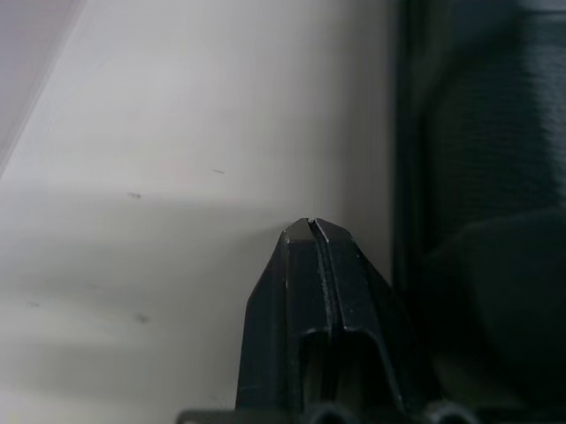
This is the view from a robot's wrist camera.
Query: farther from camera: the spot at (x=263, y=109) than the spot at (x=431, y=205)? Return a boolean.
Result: true
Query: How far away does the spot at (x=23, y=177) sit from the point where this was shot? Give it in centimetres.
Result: 11.2 cm
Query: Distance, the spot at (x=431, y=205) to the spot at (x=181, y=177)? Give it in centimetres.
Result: 7.3 cm
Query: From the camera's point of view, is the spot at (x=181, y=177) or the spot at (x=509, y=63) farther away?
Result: the spot at (x=181, y=177)
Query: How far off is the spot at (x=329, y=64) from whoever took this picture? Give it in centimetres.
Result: 12.1 cm
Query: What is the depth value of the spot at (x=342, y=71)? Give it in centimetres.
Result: 12.0 cm
